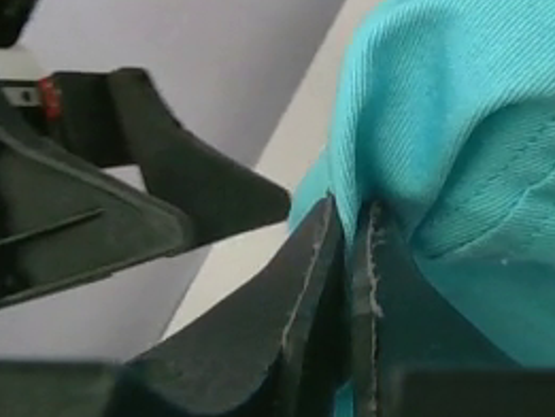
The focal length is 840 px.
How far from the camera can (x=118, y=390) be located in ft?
0.12

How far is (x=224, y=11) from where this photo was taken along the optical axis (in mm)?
889

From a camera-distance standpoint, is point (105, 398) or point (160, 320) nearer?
point (105, 398)

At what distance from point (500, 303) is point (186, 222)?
0.603 feet

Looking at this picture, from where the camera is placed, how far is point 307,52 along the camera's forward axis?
3.177 ft

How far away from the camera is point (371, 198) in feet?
0.46

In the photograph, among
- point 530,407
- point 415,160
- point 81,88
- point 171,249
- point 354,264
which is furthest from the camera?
point 81,88

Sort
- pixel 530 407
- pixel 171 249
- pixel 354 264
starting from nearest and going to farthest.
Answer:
pixel 530 407
pixel 354 264
pixel 171 249

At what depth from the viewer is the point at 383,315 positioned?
0.300 ft

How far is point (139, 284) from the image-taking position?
0.98 m

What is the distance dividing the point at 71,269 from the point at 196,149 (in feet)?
0.35

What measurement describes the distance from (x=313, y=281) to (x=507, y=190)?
55 mm

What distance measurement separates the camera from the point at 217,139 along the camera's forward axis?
0.95m

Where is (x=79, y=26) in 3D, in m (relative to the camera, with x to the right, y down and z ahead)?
(-0.188, -0.176, 0.816)

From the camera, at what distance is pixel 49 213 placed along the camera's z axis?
34.2cm

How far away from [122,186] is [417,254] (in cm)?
20.2

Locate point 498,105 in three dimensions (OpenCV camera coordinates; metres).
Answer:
(0.036, -0.017, 0.133)

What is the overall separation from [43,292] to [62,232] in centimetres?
2.4

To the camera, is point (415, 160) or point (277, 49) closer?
point (415, 160)

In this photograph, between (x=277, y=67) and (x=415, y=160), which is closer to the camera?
(x=415, y=160)

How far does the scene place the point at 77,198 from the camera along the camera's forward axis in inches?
13.28

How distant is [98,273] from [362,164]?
0.22 meters

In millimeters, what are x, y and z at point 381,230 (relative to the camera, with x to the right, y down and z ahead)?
(16, 3, 125)
